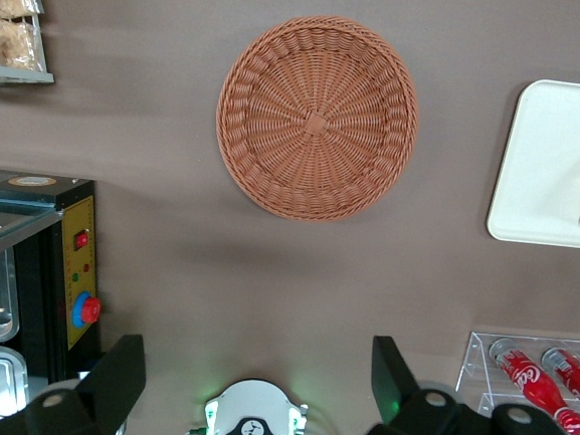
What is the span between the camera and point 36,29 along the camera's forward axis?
0.549 m

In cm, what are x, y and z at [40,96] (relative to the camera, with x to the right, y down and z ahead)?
(-38.9, -18.9, 60.5)

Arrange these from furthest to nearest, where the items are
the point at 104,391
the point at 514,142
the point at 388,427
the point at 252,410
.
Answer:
the point at 252,410, the point at 514,142, the point at 104,391, the point at 388,427

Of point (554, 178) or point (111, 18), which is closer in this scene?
point (111, 18)

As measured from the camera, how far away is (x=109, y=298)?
0.705 m

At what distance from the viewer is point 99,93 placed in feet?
1.985

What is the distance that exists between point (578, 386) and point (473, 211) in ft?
1.155

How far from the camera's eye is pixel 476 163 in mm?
645

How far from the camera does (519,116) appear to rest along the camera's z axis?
0.621 metres

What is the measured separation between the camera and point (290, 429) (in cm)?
70.3

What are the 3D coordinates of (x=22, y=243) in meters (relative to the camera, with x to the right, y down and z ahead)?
(-0.369, 0.036, 0.534)

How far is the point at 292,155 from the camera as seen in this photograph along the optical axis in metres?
0.623

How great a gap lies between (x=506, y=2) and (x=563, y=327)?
0.587 meters

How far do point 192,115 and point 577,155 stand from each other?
63.3 centimetres

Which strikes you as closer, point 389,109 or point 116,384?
point 116,384

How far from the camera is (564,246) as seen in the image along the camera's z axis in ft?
2.261

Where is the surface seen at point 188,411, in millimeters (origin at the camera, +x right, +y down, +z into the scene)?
(-204, 389, 778)

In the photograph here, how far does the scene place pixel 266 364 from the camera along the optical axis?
750 mm

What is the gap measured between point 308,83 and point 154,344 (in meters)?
0.544

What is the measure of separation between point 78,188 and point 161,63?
228 millimetres

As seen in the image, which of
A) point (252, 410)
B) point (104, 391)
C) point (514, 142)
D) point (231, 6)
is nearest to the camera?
point (104, 391)

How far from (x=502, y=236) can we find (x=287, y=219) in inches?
14.93

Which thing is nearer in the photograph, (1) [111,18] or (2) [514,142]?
(1) [111,18]
